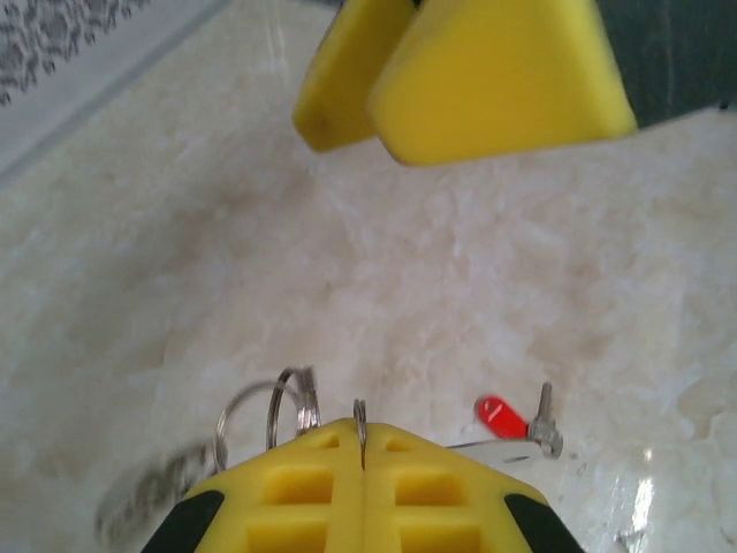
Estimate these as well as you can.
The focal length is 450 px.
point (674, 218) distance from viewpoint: 41 centimetres
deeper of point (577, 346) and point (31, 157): point (31, 157)
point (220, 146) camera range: 47 centimetres
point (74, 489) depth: 30 centimetres
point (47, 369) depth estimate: 34 centimetres
